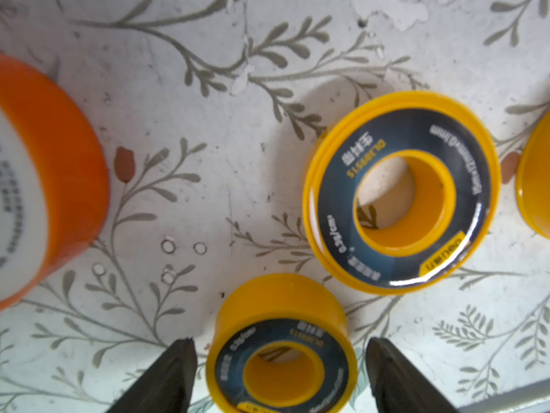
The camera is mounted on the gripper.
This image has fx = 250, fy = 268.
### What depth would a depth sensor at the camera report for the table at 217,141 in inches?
That's 3.3 inches.

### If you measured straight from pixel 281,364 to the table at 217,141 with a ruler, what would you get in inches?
3.4 inches

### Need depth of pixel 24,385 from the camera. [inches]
It's roughly 4.4 inches from the lens.

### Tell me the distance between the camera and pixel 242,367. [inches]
Close to 3.5 inches.

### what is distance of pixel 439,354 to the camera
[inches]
Estimated at 4.1 inches.

